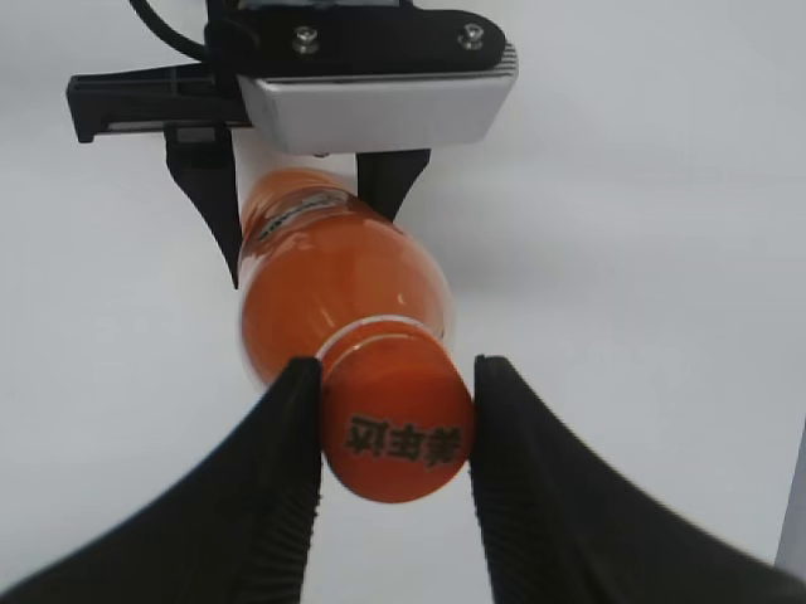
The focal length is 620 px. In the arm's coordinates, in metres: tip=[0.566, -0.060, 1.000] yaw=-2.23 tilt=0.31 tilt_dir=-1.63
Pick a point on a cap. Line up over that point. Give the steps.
Cap: at (393, 432)
Spot straight below the gripper: (400, 408)
Error right in the picture ≈ -0.005 m
Error up in the picture ≈ 0.003 m
Picture right, in the arm's axes = (cos(yaw), sin(yaw)) = (cos(-2.23), sin(-2.23)) = (-0.612, -0.790)
Picture up, in the arm's axes = (-sin(yaw), cos(yaw)) = (0.790, -0.612)
Move = error right * picture right + error up * picture up = -0.005 * (-0.612, -0.790) + 0.003 * (0.790, -0.612) = (0.005, 0.002) m
Target = tip + move = (0.566, -0.060) + (0.005, 0.002) = (0.571, -0.058) m
Distance to move = sqrt(0.005^2 + 0.002^2) = 0.005 m
Lined up to begin with (within 0.02 m)? 0.005 < 0.02, so yes
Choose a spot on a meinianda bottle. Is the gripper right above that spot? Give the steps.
Meinianda bottle: at (330, 281)
Spot straight below the gripper: (400, 408)
Error right in the picture ≈ -0.009 m
Error up in the picture ≈ 0.020 m
Picture right, in the arm's axes = (cos(yaw), sin(yaw)) = (cos(-2.23), sin(-2.23)) = (-0.612, -0.790)
Picture up, in the arm's axes = (-sin(yaw), cos(yaw)) = (0.790, -0.612)
Move = error right * picture right + error up * picture up = -0.009 * (-0.612, -0.790) + 0.020 * (0.790, -0.612) = (0.021, -0.005) m
Target = tip + move = (0.566, -0.060) + (0.021, -0.005) = (0.587, -0.065) m
Distance to move = sqrt(0.021^2 + (-0.005)^2) = 0.022 m
Lined up (within 0.02 m)? 0.022 >= 0.02, so no
